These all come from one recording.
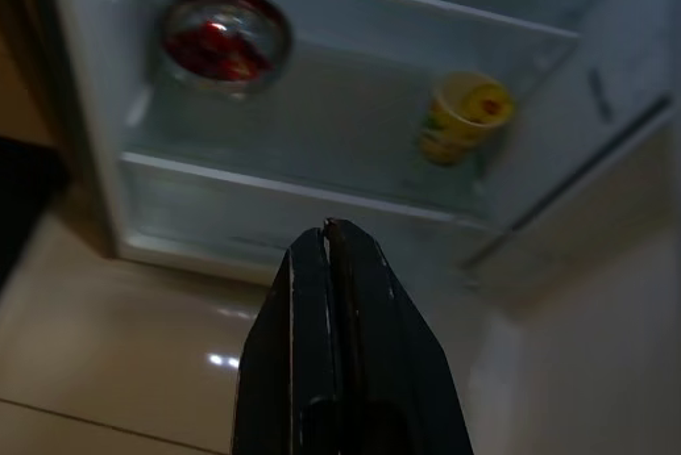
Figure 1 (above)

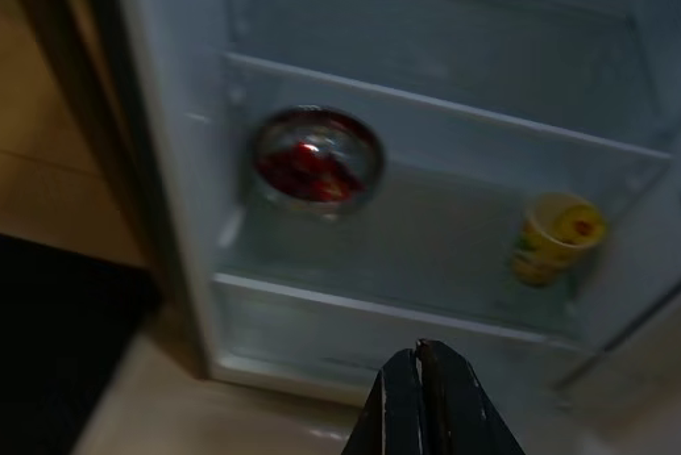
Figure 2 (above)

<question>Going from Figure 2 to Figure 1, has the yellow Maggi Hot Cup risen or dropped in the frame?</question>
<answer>risen</answer>
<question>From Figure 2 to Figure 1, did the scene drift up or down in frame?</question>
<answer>up</answer>
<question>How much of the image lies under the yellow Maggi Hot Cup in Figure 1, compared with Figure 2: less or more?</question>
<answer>more</answer>
